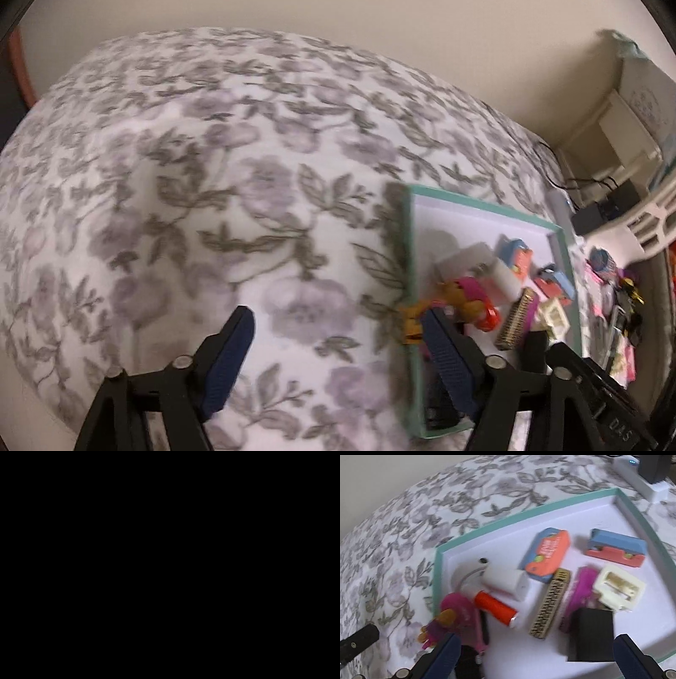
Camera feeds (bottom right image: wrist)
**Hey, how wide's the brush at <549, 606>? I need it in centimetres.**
2.0cm

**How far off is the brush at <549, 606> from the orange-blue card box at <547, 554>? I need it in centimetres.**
6.3cm

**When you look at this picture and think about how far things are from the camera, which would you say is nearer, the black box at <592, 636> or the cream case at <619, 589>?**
the black box

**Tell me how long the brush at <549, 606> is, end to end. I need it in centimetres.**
8.1cm

